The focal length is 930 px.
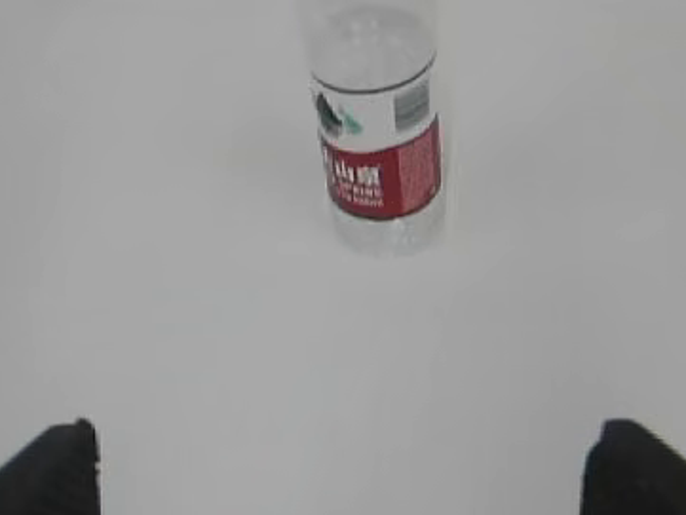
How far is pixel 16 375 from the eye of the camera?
0.48m

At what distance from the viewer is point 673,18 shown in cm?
62.7

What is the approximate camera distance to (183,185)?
564 mm

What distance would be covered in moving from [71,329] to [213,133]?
0.16 meters

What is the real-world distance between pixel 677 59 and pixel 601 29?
0.06 metres

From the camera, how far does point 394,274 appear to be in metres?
0.51

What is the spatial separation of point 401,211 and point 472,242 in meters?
0.05

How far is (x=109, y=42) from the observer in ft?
2.17

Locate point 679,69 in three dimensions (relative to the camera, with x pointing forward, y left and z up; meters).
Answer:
(0.594, -0.213, 0.119)

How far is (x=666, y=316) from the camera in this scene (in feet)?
1.55

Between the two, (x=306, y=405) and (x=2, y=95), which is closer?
(x=306, y=405)

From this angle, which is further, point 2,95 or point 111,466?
point 2,95

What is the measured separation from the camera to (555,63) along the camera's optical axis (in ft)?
1.99

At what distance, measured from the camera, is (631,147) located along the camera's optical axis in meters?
0.55

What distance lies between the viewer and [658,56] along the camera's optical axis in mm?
604

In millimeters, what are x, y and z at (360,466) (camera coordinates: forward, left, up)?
(431, -8, -97)

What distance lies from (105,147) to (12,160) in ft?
0.19

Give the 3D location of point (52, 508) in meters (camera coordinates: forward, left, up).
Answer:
(0.099, 0.031, -0.027)

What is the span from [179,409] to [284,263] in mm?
104

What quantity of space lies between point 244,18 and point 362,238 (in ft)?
0.80
